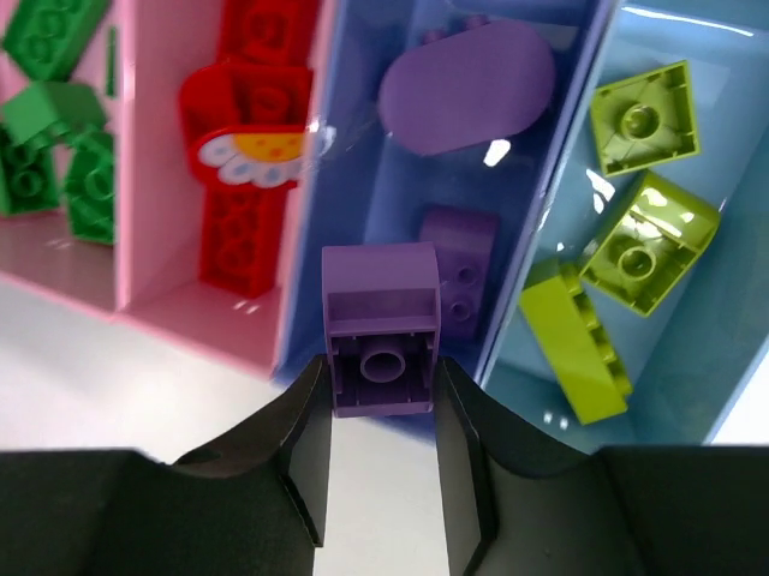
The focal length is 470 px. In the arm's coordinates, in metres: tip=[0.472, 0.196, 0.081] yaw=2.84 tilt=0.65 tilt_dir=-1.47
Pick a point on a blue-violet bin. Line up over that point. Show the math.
Blue-violet bin: at (359, 132)
Spot straight below the gripper: (384, 362)
Gap right in the image: about -0.024 m
Gap up in the image: about 0.072 m
Image right, in the arm's axes = (cos(yaw), sin(yaw)) = (cos(2.84), sin(2.84)) = (-0.955, 0.297)
Image up, in the arm's axes = (-sin(yaw), cos(yaw)) = (-0.297, -0.955)
Move = gap right * image right + gap up * image up = -0.024 * (-0.955, 0.297) + 0.072 * (-0.297, -0.955) = (0.002, -0.076) m
Target = tip + move = (0.472, 0.196) + (0.002, -0.076) = (0.474, 0.120) m
Length of the move = sqrt(0.002^2 + (-0.076)^2) = 0.076 m
Already lined up (within 0.02 m)? 0.076 >= 0.02, so no
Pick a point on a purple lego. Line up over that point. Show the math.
Purple lego: at (381, 325)
Spot straight below the gripper: (384, 362)
Gap right in the image: about 0.004 m
Gap up in the image: about 0.018 m
Image right, in the arm's axes = (cos(yaw), sin(yaw)) = (cos(2.84), sin(2.84)) = (-0.955, 0.297)
Image up, in the arm's axes = (-sin(yaw), cos(yaw)) = (-0.297, -0.955)
Move = gap right * image right + gap up * image up = 0.004 * (-0.955, 0.297) + 0.018 * (-0.297, -0.955) = (-0.009, -0.016) m
Target = tip + move = (0.472, 0.196) + (-0.009, -0.016) = (0.463, 0.180) m
Length of the move = sqrt((-0.009)^2 + (-0.016)^2) = 0.018 m
Already lined up (within 0.02 m)? 0.018 < 0.02, so yes
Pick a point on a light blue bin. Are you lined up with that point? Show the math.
Light blue bin: at (709, 325)
Spot straight below the gripper: (384, 362)
Gap right in the image: about 0.104 m
Gap up in the image: about 0.005 m
Image right, in the arm's axes = (cos(yaw), sin(yaw)) = (cos(2.84), sin(2.84)) = (-0.955, 0.297)
Image up, in the arm's axes = (-sin(yaw), cos(yaw)) = (-0.297, -0.955)
Move = gap right * image right + gap up * image up = 0.104 * (-0.955, 0.297) + 0.005 * (-0.297, -0.955) = (-0.101, 0.026) m
Target = tip + move = (0.472, 0.196) + (-0.101, 0.026) = (0.371, 0.222) m
Length of the move = sqrt((-0.101)^2 + 0.026^2) = 0.104 m
Lined up (within 0.02 m)? 0.104 >= 0.02, so no
